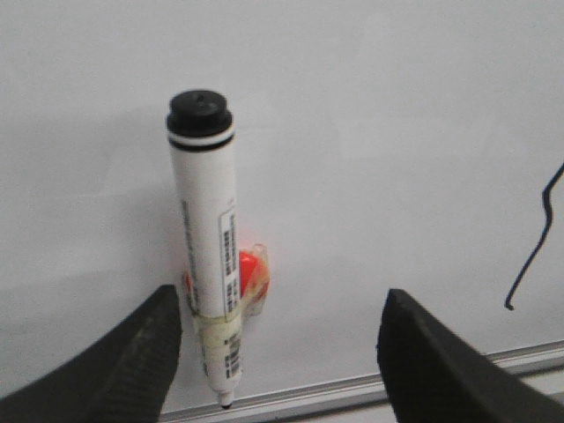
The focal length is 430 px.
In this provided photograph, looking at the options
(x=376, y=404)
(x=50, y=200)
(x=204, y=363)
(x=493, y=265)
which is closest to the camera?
(x=50, y=200)

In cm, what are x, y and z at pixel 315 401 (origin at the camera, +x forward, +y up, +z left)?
(22.2, -10.5, -1.7)

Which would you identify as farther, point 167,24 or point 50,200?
point 50,200

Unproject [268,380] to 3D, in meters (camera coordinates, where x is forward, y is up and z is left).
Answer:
(0.210, -0.090, 0.007)

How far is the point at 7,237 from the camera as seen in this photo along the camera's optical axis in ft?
0.436

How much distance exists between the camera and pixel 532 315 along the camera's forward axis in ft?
0.705

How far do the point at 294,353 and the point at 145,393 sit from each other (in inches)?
4.77

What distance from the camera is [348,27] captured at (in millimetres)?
110

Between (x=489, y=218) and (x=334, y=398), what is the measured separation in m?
0.123

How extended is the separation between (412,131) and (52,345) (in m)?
0.153

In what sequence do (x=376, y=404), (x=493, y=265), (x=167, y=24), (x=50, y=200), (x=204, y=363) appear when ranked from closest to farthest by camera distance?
(x=167, y=24) → (x=50, y=200) → (x=204, y=363) → (x=493, y=265) → (x=376, y=404)

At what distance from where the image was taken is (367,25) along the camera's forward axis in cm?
11.0

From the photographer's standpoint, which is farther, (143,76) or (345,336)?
(345,336)

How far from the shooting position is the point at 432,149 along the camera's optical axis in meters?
0.138

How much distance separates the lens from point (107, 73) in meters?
0.107

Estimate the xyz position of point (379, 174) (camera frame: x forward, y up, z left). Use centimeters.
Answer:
(14.1, 0.6, -3.1)

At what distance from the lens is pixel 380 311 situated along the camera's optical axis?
0.621ft

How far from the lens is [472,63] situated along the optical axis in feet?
0.401

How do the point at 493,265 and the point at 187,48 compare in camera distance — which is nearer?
the point at 187,48

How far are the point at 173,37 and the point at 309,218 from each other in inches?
2.85

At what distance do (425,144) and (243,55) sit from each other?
0.064 meters

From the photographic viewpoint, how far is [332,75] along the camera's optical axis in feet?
0.384

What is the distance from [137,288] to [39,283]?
0.031 m
